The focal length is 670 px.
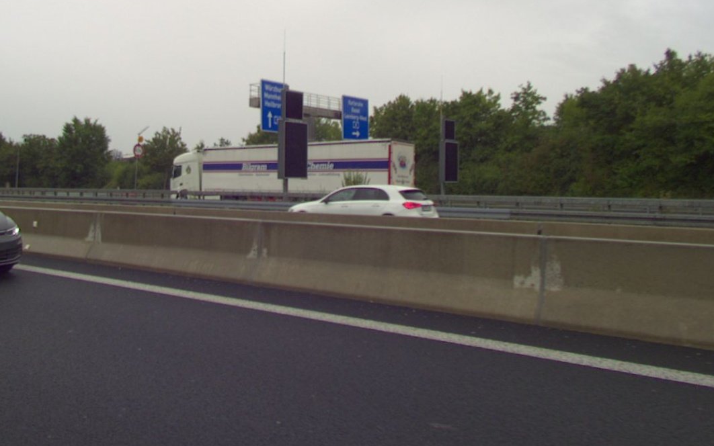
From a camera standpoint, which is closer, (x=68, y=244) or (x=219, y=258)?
(x=219, y=258)

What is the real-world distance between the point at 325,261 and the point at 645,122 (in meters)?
49.0

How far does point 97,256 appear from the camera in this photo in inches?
398

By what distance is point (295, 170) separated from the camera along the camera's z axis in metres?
28.9

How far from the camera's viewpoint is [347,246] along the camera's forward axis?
7936mm

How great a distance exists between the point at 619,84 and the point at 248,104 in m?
28.9

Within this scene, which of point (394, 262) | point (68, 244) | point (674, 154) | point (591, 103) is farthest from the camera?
point (591, 103)

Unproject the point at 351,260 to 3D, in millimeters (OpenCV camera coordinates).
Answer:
(-93, 416, 7945)

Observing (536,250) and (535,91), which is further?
(535,91)

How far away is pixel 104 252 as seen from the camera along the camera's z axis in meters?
10.1

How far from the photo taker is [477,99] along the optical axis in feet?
221

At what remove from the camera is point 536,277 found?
271 inches

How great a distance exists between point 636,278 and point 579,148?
55893mm

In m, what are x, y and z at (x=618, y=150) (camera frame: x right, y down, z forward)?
(19.17, -5.46, 54.18)

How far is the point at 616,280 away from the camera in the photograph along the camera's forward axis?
6459mm

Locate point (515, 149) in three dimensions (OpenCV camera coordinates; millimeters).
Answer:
(13949, -6597, 63697)

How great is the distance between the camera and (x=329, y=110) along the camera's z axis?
53891mm

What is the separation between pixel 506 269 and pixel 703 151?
46.6m

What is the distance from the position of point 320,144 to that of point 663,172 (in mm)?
28550

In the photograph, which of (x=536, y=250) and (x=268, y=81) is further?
(x=268, y=81)

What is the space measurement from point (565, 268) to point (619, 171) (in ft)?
167

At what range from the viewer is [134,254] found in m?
9.74

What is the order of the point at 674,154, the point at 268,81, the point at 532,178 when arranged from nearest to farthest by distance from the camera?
1. the point at 268,81
2. the point at 674,154
3. the point at 532,178
